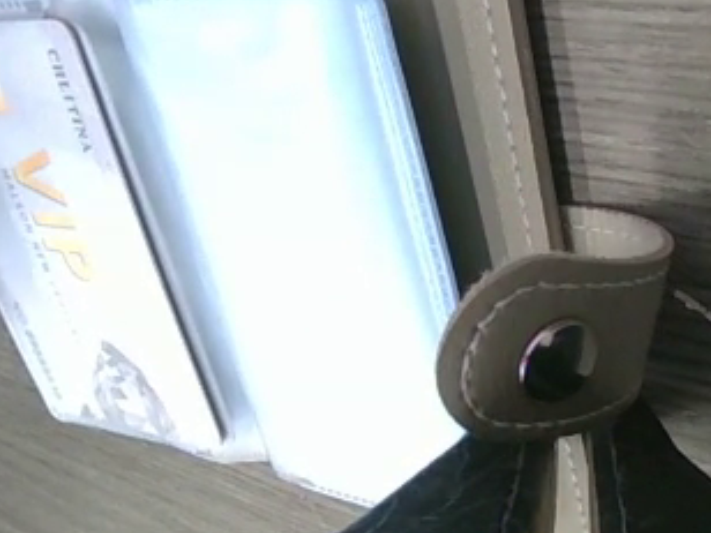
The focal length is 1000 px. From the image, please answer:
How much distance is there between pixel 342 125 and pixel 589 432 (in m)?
0.059

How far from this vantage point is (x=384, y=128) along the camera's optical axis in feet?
0.467

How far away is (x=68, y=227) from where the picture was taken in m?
0.199

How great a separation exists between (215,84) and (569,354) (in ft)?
0.243

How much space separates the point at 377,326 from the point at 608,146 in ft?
0.171

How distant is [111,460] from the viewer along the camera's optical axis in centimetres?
28.6

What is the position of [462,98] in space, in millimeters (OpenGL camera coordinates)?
(15, 23, -138)

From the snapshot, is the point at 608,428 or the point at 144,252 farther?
the point at 144,252

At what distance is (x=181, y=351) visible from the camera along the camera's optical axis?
0.644ft

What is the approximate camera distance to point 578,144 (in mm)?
130

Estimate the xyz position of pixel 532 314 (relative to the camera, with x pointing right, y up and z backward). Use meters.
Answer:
(0.019, -0.005, -0.106)

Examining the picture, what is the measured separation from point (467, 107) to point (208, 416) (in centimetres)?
9.2

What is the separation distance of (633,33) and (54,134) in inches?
4.25

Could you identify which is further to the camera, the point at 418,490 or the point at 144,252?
the point at 144,252

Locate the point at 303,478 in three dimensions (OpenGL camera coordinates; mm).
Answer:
(-9, -41, -201)

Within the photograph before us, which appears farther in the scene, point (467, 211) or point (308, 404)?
point (308, 404)

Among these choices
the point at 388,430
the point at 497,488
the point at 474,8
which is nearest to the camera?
the point at 497,488

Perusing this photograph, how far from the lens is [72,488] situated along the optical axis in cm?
31.4

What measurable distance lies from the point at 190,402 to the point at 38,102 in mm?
61

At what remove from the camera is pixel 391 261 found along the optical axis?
0.503 feet

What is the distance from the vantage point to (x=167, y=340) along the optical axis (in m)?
0.198

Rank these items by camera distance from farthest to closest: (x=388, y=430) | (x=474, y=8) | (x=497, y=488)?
(x=388, y=430) > (x=474, y=8) > (x=497, y=488)

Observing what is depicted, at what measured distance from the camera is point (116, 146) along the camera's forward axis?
17.8cm
